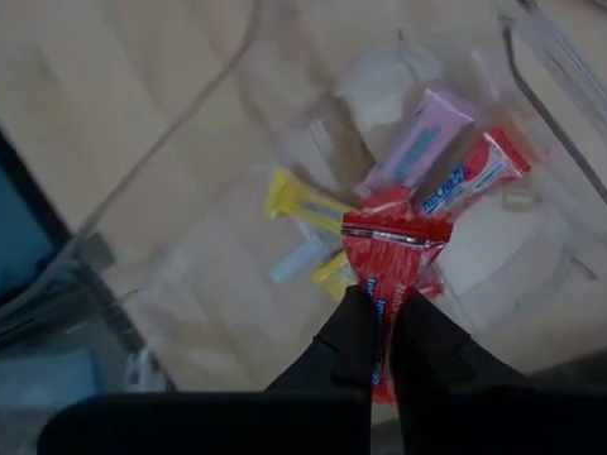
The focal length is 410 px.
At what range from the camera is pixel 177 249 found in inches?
10.01

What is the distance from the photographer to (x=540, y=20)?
16.8 centimetres

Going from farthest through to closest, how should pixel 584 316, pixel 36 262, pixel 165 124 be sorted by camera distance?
pixel 36 262 → pixel 165 124 → pixel 584 316

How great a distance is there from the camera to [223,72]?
0.713 feet

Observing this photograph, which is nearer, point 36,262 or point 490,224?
point 490,224

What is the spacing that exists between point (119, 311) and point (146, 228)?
0.066m

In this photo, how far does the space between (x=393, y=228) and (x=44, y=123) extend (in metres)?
0.252

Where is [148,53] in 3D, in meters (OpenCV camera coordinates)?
(-0.083, -0.093, 0.227)

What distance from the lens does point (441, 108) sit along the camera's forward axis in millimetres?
180

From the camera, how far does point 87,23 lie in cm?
23.3

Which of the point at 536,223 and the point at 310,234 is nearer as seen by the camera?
the point at 536,223

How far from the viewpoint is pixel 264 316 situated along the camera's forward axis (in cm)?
24.7

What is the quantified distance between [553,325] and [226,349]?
0.187m

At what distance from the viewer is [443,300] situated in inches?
8.19

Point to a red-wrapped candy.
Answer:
(392,253)

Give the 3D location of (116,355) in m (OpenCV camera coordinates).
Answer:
(-0.128, 0.089, 0.292)

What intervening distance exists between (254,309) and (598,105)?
20.3cm

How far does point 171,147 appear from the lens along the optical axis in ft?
0.781
